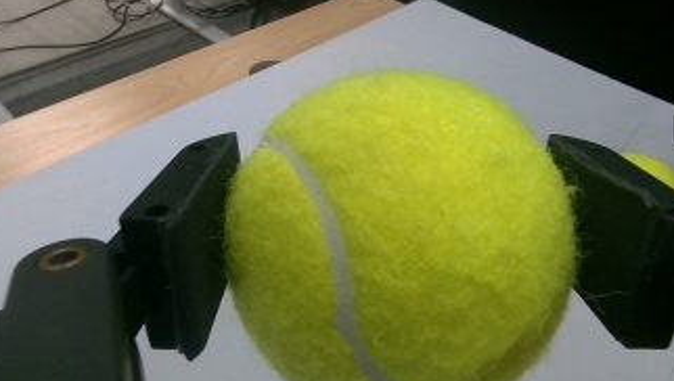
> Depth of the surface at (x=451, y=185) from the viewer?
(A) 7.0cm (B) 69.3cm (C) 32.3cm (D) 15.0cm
A
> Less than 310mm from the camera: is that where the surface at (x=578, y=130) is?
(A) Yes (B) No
B
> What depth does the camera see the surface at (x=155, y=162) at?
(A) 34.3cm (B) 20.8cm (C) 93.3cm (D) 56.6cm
A
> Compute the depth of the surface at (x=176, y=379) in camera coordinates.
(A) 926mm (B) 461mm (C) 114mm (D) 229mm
D
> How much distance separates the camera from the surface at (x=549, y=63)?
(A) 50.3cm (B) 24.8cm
A
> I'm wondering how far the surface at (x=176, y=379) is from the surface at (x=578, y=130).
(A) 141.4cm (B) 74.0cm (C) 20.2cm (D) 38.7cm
D
